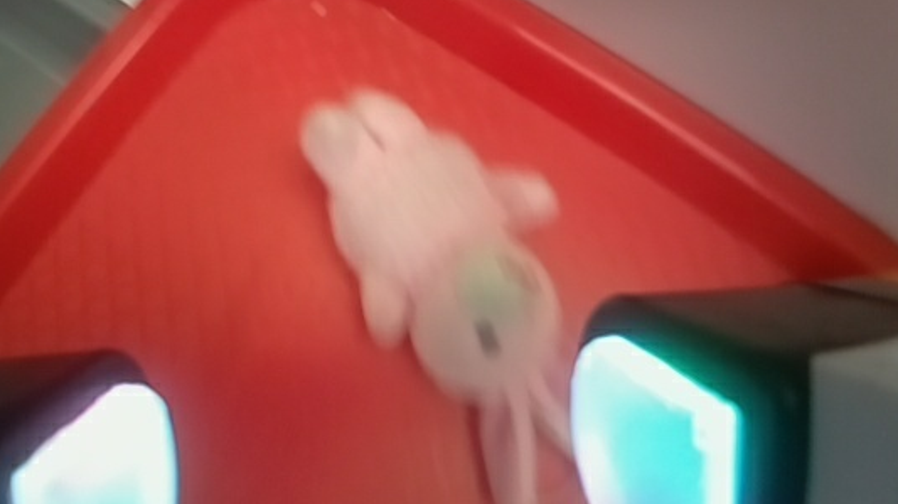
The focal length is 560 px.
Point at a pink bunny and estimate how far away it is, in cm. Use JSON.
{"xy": [423, 218], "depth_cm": 12.2}
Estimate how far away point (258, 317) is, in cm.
14.4
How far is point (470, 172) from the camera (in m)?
0.126
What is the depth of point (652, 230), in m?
0.153
